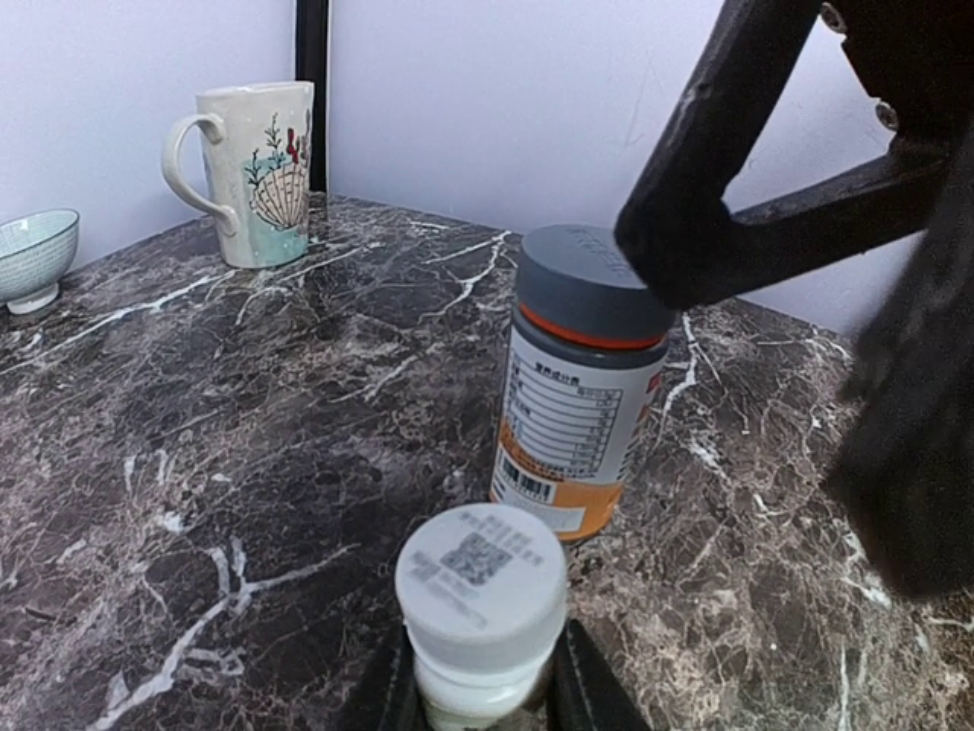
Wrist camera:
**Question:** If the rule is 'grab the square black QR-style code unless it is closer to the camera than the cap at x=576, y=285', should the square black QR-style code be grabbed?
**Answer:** no

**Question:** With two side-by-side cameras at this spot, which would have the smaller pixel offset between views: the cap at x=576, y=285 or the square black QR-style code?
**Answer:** the cap

